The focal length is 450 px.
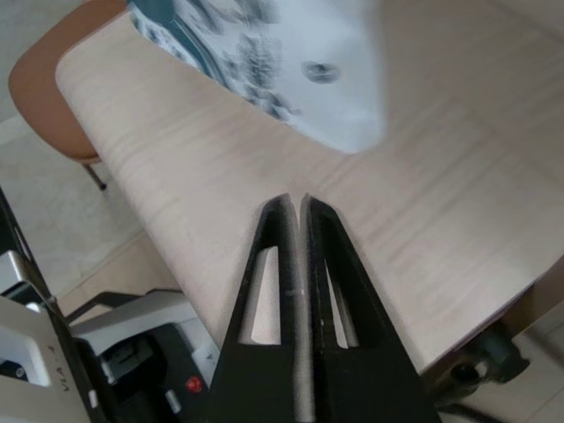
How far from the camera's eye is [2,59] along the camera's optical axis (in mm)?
2098

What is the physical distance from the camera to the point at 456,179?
32.0cm

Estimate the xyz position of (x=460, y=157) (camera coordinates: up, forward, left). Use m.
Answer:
(0.039, 0.328, -0.128)

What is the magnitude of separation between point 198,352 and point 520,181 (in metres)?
0.717

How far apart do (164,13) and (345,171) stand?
16.8cm

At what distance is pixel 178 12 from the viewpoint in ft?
0.840

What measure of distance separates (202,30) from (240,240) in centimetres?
15.3

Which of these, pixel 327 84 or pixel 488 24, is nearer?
pixel 327 84

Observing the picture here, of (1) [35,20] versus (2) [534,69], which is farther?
(1) [35,20]

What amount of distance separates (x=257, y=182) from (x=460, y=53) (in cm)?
19.8

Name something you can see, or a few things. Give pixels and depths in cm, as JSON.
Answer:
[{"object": "bag", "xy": [284, 48], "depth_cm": 20.3}]

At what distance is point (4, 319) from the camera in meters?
0.449

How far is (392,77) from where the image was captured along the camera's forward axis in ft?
1.250

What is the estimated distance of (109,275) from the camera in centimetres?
135.0

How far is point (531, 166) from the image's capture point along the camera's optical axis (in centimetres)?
31.1

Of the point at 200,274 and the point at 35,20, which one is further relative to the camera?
the point at 35,20

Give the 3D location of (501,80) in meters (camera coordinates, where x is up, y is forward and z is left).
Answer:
(0.100, 0.352, -0.168)

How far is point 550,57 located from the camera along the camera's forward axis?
0.351 metres
